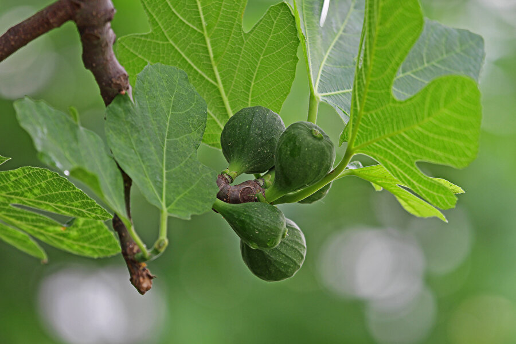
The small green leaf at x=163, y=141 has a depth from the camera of 37.2 cm.
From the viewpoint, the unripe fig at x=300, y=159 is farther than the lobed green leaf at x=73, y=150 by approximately 5.6 cm.
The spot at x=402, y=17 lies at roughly 34.5 cm from the camera.
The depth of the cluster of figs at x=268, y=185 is 43.4 cm.
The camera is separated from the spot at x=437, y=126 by 35.6 cm.
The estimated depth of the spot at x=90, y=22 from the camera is 37.0 cm.
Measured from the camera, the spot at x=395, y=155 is 38.2 cm away.
